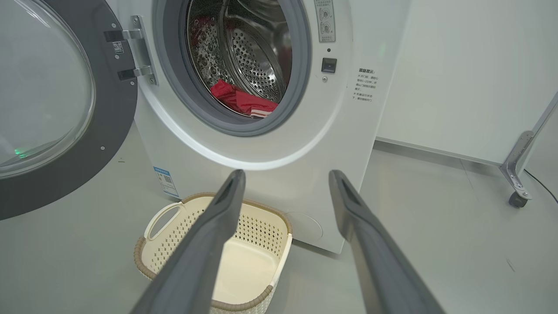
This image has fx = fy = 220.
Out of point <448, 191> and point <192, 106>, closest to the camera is point <192, 106>.
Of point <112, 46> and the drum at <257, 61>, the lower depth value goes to point <112, 46>.
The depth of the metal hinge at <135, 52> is 434 millimeters.
